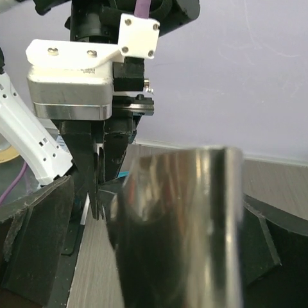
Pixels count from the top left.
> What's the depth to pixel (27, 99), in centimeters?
73 centimeters
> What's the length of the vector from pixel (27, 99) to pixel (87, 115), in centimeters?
70 centimeters
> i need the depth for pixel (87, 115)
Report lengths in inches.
5 inches
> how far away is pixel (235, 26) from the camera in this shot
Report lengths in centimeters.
55 centimeters
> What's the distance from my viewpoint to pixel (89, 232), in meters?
0.53 meters
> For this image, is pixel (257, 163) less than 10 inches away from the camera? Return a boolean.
false
